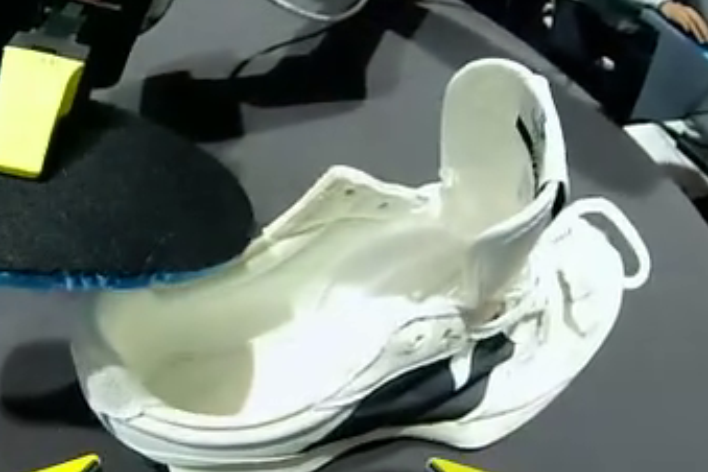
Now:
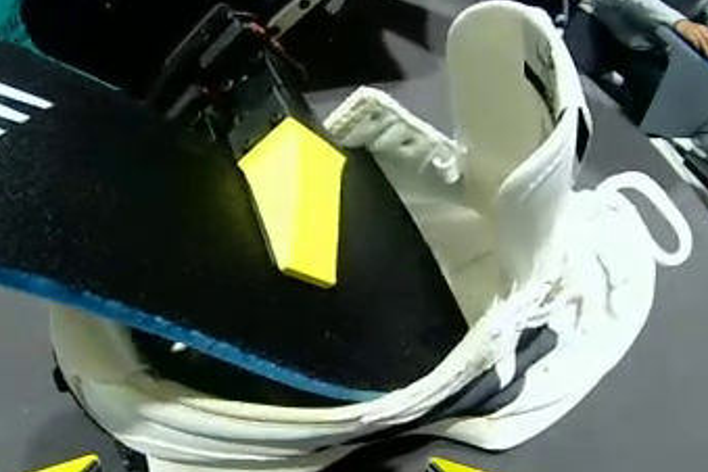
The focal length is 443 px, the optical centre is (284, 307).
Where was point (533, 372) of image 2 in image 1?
[495, 379]
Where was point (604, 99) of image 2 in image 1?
[588, 99]
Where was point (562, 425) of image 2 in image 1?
[532, 426]
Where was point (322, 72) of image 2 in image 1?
[309, 95]
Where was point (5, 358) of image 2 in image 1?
[32, 386]
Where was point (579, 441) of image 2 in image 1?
[555, 439]
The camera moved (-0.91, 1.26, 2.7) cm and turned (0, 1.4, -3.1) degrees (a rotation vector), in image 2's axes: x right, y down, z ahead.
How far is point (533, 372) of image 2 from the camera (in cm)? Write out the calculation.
Match in image 1: (495, 379)
Lens distortion: too large to triangulate
Depth by eye ~ 15.5 cm
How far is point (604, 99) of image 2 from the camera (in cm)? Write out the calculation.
Match in image 1: (588, 99)
Lens distortion: too large to triangulate
Depth by eye ~ 34.2 cm
